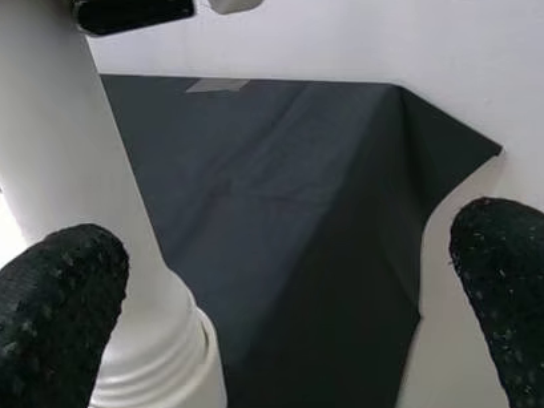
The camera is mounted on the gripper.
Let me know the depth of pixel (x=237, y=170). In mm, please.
Around 444 mm.

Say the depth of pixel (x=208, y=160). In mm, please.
Approximately 468 mm.

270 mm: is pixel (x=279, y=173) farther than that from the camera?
yes

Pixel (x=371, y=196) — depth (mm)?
440 mm.

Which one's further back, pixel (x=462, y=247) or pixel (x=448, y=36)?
Pixel (x=448, y=36), I'd say.

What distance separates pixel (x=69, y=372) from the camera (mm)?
About 76 mm.

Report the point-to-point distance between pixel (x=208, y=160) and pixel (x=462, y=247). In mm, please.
It's about 382 mm.

